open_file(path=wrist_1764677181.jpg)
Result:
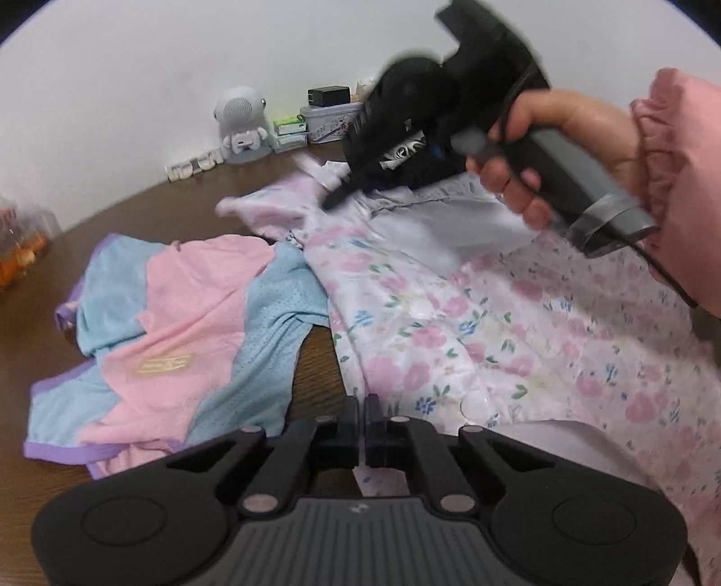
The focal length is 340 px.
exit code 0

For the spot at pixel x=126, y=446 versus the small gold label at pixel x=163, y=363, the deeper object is the small gold label at pixel x=163, y=363.
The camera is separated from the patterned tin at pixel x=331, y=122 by 19.2 in.
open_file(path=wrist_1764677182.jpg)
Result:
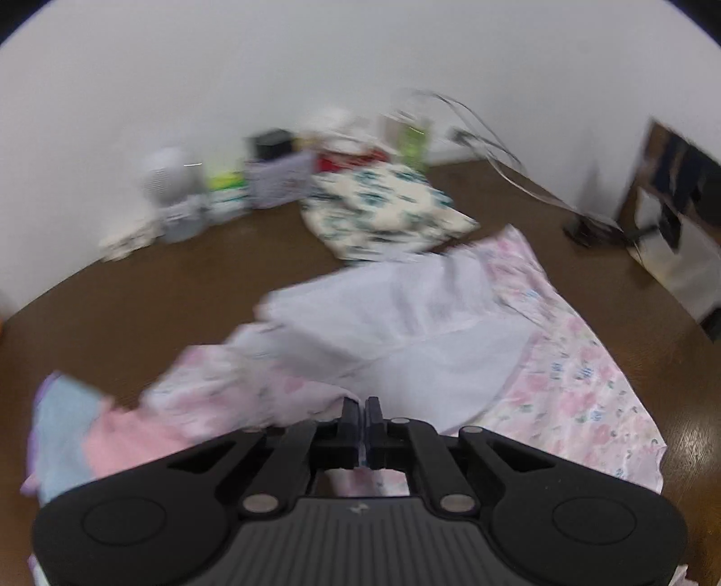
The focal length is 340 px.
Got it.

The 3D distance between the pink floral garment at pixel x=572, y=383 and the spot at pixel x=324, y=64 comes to 20.4 in.
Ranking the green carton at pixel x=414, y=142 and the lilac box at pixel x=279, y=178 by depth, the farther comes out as the green carton.
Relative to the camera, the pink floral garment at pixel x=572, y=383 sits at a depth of 9.2 in.
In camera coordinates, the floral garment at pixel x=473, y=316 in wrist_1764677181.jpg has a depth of 7.7 in.
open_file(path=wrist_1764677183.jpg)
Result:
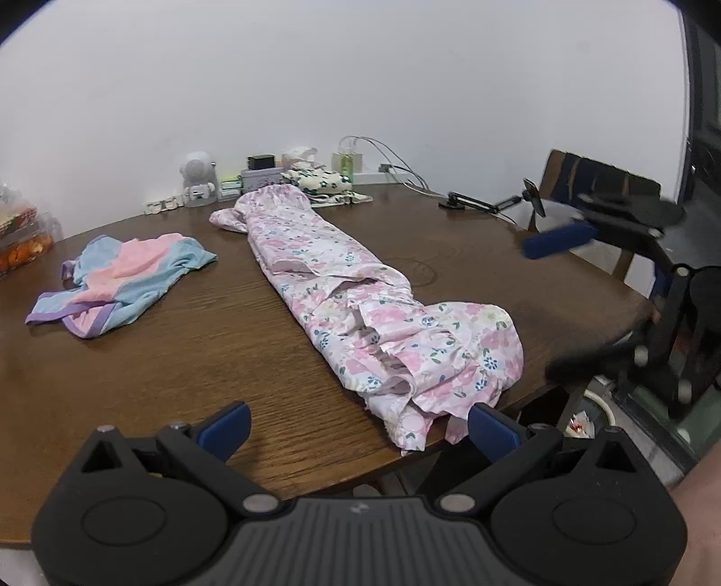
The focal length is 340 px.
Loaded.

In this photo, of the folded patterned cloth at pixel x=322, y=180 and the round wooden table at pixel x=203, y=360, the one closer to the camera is the round wooden table.
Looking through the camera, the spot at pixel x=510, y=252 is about 18.1 in away.
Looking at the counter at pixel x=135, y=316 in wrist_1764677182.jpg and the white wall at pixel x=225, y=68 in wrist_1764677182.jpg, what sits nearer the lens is the counter.
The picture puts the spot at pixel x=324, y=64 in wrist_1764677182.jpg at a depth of 15.3 in.
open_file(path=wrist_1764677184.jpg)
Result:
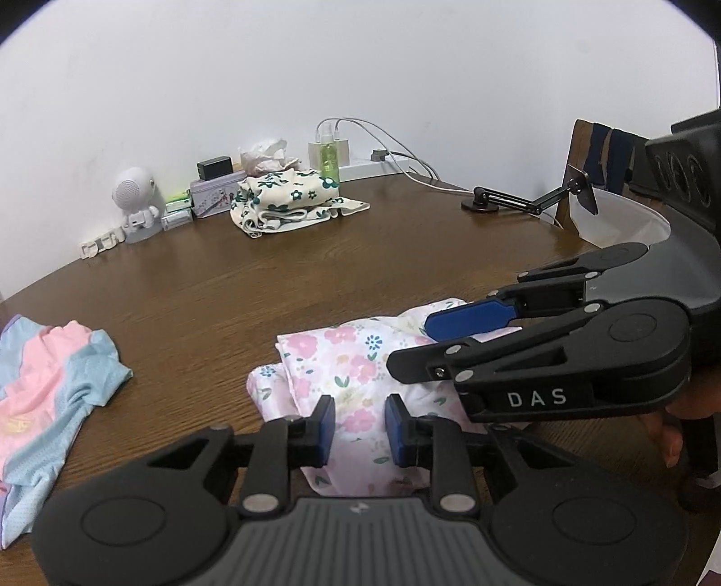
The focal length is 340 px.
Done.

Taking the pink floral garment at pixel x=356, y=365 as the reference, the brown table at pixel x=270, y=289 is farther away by 5.5 in.
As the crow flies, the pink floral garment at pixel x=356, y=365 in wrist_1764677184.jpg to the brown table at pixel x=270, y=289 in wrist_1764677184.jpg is 6.8 in.
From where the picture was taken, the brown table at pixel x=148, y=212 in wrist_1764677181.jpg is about 15.6 in away.
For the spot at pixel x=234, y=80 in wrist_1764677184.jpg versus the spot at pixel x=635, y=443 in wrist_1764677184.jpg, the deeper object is the spot at pixel x=234, y=80 in wrist_1764677184.jpg.
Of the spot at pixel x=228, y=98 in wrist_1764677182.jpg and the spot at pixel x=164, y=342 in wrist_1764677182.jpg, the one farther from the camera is the spot at pixel x=228, y=98 in wrist_1764677182.jpg.
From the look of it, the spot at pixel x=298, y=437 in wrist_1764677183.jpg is 7.5 in from the camera.
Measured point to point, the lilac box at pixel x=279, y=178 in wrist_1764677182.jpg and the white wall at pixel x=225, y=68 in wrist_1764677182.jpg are 7.9 in apart.
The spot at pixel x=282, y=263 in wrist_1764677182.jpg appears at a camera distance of 13.1 in.
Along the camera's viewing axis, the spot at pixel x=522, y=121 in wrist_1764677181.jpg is 5.6 in out.
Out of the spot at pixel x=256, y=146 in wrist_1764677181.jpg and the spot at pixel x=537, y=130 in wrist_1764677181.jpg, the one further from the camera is the spot at pixel x=256, y=146 in wrist_1764677181.jpg.
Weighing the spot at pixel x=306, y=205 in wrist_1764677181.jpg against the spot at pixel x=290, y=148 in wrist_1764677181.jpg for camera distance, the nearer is the spot at pixel x=306, y=205 in wrist_1764677181.jpg.
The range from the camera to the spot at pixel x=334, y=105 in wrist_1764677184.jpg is 22.6 in.
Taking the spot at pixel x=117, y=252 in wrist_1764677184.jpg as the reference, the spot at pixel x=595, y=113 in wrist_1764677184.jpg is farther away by 10.2 in.
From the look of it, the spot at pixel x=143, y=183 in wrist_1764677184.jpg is 17.6 in from the camera.
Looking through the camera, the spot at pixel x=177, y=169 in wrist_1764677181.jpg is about 18.2 in away.
